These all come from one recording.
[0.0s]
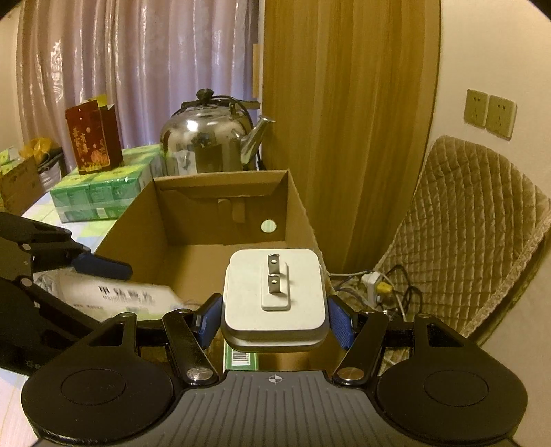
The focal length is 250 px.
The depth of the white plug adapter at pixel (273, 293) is 13 centimetres.
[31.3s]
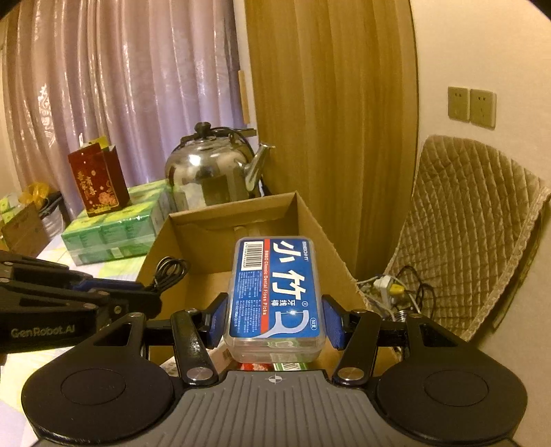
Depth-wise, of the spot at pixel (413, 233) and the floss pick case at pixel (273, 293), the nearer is the floss pick case at pixel (273, 293).
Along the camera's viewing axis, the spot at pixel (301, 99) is 61 centimetres out.
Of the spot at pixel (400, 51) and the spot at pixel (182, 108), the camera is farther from the spot at pixel (182, 108).
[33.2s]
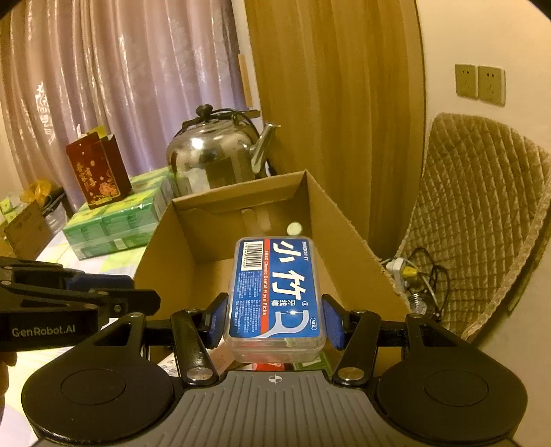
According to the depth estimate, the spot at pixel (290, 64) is 54 centimetres from the camera.
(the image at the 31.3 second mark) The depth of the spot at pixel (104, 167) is 47 centimetres.
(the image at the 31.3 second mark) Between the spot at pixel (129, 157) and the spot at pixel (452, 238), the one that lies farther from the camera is the spot at pixel (129, 157).
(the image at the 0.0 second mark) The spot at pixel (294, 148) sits 66 centimetres from the camera.
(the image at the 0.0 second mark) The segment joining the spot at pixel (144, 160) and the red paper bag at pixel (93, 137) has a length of 14 centimetres.
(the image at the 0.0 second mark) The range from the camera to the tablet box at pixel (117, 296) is 17 centimetres.
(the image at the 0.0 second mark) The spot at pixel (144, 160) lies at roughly 53 centimetres from the camera.
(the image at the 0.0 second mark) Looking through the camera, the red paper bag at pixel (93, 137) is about 44 centimetres away.
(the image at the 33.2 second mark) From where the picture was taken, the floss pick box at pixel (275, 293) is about 14 centimetres away.
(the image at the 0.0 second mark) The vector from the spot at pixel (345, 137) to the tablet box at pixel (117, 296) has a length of 66 centimetres.
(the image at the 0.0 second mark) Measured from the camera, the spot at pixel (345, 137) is 65 centimetres away.
